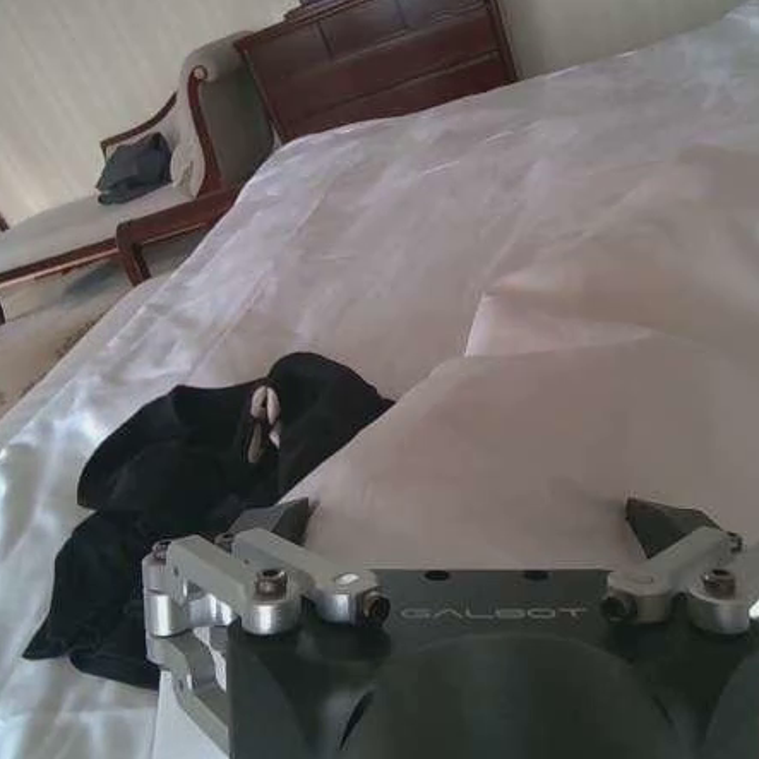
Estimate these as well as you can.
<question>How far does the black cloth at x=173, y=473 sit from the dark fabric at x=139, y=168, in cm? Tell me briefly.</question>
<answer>They're about 321 cm apart.</answer>
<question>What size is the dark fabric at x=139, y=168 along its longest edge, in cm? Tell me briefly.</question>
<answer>I make the dark fabric at x=139, y=168 about 43 cm.</answer>
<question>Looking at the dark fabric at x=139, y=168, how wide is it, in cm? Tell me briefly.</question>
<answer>Close to 25 cm.</answer>
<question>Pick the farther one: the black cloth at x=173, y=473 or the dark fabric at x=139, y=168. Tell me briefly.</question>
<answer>The dark fabric is more distant.</answer>
